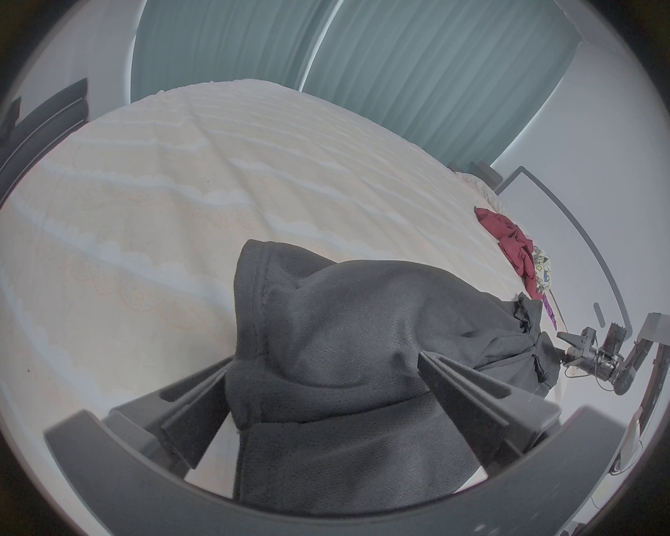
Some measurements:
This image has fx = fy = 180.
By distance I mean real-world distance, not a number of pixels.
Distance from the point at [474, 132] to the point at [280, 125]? 181.3 cm
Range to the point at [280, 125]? 28.1 cm
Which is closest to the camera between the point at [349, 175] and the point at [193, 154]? the point at [193, 154]
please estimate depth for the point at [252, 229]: 12.5 cm
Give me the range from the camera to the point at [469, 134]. 112.1 cm
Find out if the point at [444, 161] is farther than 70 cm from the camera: yes
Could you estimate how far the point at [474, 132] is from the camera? 109.4 cm
